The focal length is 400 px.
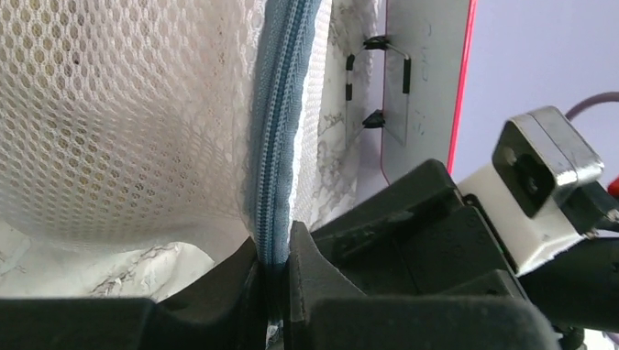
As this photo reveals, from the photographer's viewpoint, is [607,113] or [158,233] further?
[607,113]

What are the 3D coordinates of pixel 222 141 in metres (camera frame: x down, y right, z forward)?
(-0.009, -0.024, 0.110)

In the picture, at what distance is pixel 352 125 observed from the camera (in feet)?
2.324

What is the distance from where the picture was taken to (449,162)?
1.649ft

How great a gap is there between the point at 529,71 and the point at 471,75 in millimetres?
96

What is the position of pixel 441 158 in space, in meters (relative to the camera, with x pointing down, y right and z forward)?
(-0.022, 0.173, 0.525)

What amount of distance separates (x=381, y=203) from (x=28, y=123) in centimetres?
16.6

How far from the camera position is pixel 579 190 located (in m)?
0.178

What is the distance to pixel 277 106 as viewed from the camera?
89mm

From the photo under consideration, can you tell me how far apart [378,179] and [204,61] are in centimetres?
75.3

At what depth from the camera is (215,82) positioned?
10.6 cm

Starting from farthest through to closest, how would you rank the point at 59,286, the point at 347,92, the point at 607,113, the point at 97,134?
the point at 607,113 > the point at 347,92 > the point at 59,286 > the point at 97,134

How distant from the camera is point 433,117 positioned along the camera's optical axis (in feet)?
1.768

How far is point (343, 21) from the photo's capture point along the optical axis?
0.566 m

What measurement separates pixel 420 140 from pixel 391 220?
402mm

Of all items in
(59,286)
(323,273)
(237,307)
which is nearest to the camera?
(237,307)

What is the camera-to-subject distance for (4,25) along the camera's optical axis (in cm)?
10.5

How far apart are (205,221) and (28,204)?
0.060 meters

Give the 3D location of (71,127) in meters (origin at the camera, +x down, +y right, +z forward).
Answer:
(-0.014, -0.072, 0.117)

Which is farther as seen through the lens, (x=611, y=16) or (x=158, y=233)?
(x=611, y=16)

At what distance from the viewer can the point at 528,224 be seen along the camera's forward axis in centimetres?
20.2

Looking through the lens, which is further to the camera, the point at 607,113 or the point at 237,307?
the point at 607,113

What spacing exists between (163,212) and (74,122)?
0.130 ft
